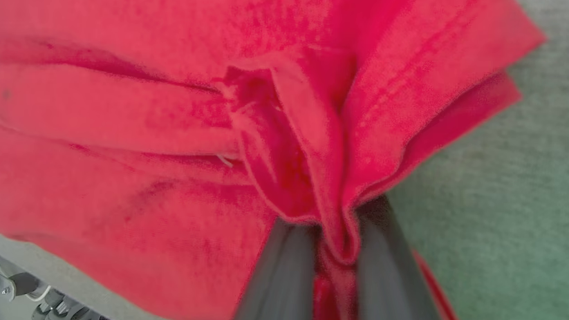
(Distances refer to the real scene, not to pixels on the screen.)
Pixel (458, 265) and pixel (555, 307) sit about 23 mm from each other.
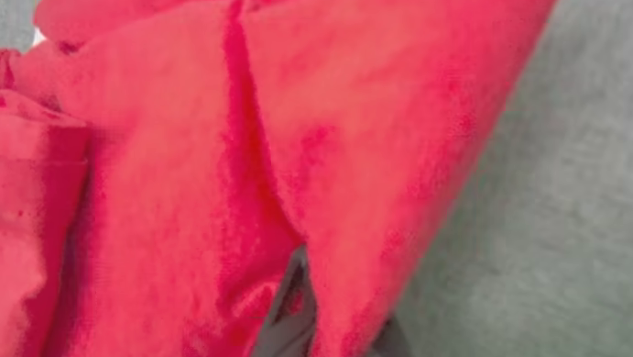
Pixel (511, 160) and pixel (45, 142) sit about 134 mm from each other.
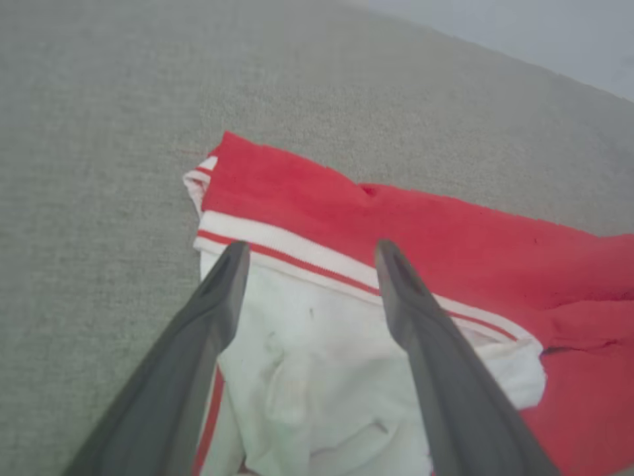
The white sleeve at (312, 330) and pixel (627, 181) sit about 357 mm from each other.
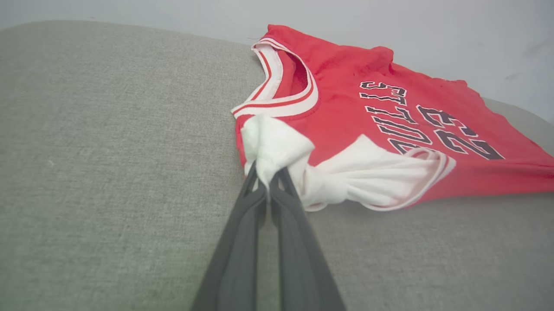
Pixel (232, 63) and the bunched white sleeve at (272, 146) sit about 210 mm from each other.
